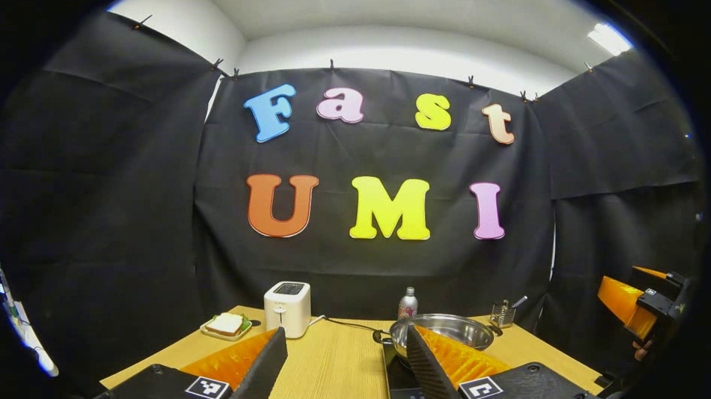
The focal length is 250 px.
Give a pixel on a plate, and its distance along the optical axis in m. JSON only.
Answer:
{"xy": [243, 329], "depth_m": 0.571}

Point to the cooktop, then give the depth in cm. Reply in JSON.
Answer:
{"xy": [404, 385], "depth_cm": 32.7}

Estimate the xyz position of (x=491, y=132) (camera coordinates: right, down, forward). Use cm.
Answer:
(72.3, -43.1, 111.4)

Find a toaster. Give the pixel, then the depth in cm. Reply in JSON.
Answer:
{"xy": [287, 308], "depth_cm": 59.4}

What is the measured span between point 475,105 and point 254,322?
1586 millimetres

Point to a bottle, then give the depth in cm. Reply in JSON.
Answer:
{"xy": [407, 304], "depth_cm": 65.9}

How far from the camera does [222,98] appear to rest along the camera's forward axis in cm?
104.1

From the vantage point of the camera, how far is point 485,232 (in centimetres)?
97.3

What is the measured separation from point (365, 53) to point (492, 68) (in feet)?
3.269

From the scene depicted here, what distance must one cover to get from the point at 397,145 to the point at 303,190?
19.38 inches

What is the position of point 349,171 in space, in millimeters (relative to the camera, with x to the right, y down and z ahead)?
(-26, -142, 1050)

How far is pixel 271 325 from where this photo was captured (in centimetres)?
57.9

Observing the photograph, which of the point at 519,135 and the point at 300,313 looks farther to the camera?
the point at 519,135

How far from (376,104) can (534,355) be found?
133.0cm

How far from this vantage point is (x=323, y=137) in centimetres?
106.7

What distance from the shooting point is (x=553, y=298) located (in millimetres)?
808

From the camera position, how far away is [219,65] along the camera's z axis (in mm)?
1085

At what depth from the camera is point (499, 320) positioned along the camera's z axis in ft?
2.057

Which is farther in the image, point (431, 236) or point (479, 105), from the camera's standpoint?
point (479, 105)

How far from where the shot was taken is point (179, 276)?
0.787m

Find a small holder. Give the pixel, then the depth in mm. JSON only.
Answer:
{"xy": [503, 314], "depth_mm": 626}

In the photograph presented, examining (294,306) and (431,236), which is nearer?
(294,306)

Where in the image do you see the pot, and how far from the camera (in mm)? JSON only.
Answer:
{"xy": [449, 327], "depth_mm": 514}
